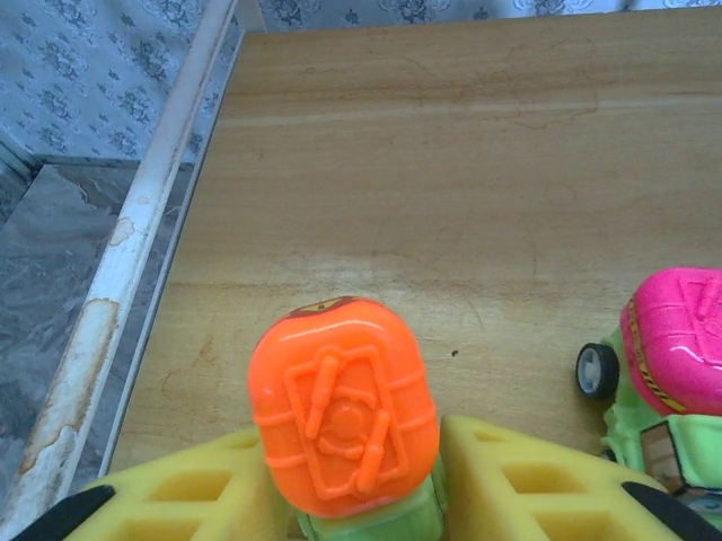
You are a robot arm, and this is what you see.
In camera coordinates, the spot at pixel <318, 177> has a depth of 150 millimeters.
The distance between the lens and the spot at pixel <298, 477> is 64 millimeters.
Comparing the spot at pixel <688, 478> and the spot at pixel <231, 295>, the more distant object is the spot at pixel <231, 295>.
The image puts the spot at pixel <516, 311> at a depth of 119 millimeters.
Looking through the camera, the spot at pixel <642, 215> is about 130 millimeters away.
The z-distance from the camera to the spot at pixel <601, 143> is 144 millimeters.
